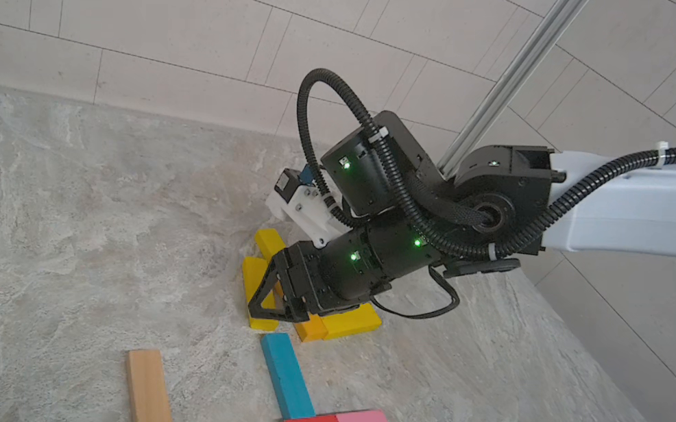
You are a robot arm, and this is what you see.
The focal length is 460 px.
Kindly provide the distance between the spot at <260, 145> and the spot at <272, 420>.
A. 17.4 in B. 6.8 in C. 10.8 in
A
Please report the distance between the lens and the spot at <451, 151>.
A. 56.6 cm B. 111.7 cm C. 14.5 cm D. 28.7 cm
B
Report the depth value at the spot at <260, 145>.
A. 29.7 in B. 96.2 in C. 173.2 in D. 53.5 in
A
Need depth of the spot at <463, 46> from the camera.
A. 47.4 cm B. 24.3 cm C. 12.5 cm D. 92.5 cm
D
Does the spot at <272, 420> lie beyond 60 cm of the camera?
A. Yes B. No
B
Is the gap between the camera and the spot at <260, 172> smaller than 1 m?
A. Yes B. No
A
